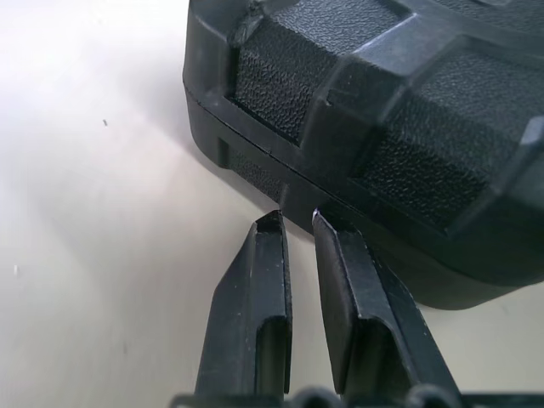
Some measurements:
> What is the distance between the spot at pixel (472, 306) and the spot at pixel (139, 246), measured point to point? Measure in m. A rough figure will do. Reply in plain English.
Somewhere around 0.10 m.
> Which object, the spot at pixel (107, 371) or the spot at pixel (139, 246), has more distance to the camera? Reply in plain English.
That's the spot at pixel (139, 246).
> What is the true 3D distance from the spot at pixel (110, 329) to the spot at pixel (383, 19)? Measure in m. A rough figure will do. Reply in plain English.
Roughly 0.11 m.
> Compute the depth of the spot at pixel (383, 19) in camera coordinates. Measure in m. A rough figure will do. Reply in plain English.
The depth is 0.08 m.
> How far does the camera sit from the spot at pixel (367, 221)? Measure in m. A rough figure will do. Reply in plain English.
Looks like 0.09 m.
